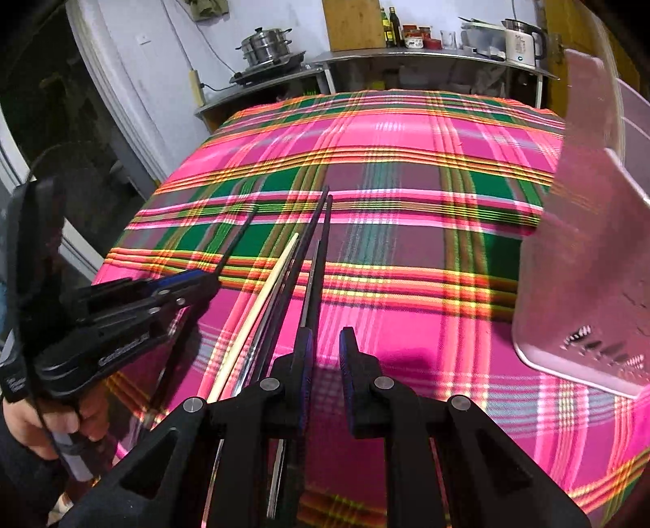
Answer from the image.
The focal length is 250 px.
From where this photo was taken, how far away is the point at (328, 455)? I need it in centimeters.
10.0
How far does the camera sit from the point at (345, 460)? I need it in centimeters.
9.6
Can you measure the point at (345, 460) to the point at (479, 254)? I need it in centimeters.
14.5
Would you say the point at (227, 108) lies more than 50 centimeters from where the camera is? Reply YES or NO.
YES
